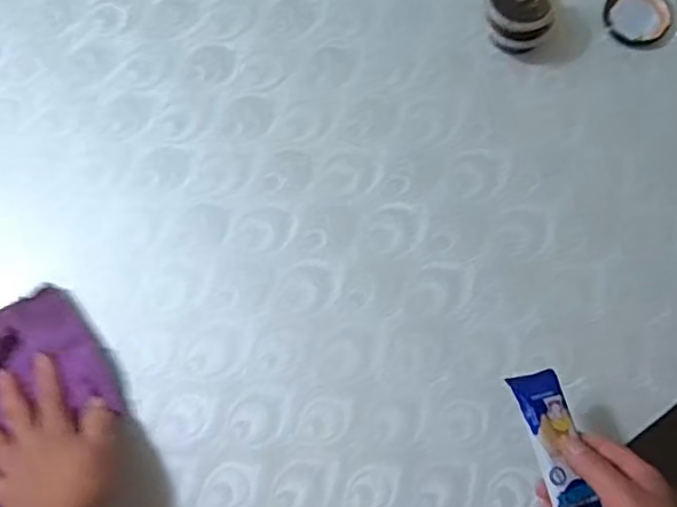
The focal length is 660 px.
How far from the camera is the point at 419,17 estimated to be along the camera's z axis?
67.3cm

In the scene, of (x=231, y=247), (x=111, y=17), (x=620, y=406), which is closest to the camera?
(x=620, y=406)

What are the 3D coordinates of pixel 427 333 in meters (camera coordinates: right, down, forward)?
(0.079, 0.071, 0.572)

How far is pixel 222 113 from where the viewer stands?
65.6cm

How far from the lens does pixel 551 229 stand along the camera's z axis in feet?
1.947

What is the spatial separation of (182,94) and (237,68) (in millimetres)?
59

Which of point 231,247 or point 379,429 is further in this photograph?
point 231,247

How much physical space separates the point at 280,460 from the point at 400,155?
295 mm

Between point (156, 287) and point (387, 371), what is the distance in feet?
0.717

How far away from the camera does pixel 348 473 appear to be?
0.545 meters

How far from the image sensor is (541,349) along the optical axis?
0.562m

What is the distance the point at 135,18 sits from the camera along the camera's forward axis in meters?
0.690

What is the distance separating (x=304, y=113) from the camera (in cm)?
64.9

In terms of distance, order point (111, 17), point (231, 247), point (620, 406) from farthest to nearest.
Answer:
point (111, 17), point (231, 247), point (620, 406)

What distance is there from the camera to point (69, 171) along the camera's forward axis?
639mm

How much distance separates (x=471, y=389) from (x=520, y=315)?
7.9 centimetres

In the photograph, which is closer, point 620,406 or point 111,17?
point 620,406

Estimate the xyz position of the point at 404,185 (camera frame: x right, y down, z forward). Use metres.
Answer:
(0.063, -0.061, 0.613)

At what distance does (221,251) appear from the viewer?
60.9 centimetres

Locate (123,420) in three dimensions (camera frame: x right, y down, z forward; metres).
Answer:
(-0.177, 0.140, 0.557)

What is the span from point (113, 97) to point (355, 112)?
23.6 cm

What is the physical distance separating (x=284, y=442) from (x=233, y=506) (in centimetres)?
6.5

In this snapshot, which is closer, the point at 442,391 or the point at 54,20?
the point at 442,391
